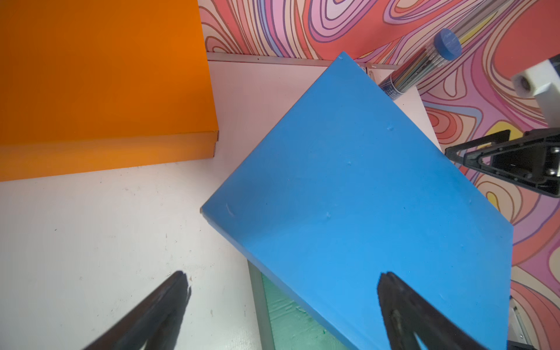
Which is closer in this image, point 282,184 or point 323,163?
point 282,184

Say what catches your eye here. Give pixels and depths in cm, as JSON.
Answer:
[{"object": "blue cap", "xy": [448, 44], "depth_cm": 41.8}, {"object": "orange box", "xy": [100, 76], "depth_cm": 24.8}]

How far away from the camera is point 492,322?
0.213 meters

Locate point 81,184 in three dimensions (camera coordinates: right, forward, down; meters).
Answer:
(-0.315, 0.311, 0.019)

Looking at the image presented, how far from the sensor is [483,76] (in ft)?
1.905

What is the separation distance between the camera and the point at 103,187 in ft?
1.047

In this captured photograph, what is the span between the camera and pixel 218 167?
1.284 ft

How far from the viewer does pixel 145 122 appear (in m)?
0.255

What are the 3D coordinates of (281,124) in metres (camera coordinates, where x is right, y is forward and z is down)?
(0.002, 0.184, -0.041)

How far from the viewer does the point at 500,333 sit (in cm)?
21.4

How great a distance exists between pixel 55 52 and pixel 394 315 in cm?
40.7

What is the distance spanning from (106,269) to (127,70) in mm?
275

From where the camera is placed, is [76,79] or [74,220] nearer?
[76,79]

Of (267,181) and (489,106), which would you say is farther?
(489,106)

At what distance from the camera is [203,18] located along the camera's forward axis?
0.395 meters

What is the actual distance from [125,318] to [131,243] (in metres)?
0.315

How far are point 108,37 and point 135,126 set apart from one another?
4.95 inches

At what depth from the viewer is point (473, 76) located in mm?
600
